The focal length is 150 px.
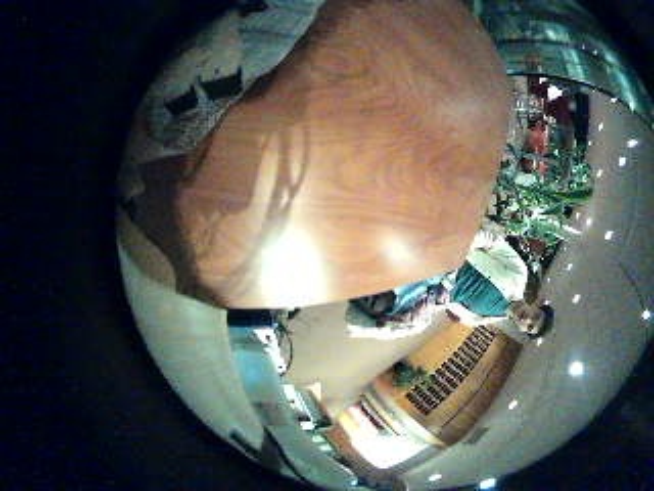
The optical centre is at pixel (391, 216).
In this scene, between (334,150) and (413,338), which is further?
(413,338)

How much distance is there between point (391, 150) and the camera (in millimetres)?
155

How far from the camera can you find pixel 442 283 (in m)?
0.677

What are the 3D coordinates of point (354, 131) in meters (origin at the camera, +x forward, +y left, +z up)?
(0.126, 0.034, 0.076)

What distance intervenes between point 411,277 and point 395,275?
48mm

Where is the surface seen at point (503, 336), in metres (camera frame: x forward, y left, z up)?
(3.611, -3.852, -4.154)

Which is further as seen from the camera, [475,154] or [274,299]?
[475,154]

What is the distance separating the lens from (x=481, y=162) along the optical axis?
0.290 metres

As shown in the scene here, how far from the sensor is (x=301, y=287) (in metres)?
0.143

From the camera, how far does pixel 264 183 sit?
0.314 ft

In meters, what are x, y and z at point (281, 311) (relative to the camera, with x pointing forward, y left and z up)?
(0.586, 0.565, -0.486)

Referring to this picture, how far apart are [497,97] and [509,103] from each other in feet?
0.412

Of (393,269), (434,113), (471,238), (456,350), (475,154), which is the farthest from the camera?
(456,350)

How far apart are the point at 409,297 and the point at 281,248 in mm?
538

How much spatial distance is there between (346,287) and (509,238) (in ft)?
16.407

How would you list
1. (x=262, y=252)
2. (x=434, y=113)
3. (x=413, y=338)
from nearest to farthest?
(x=262, y=252) < (x=434, y=113) < (x=413, y=338)

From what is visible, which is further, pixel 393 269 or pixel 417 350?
pixel 417 350

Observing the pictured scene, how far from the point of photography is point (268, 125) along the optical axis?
83mm

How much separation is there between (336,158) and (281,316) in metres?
0.854

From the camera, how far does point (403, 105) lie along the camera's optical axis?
5.64 inches

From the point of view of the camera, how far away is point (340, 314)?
1305mm

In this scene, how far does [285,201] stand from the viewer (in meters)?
0.111

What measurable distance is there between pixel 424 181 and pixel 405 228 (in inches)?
2.71
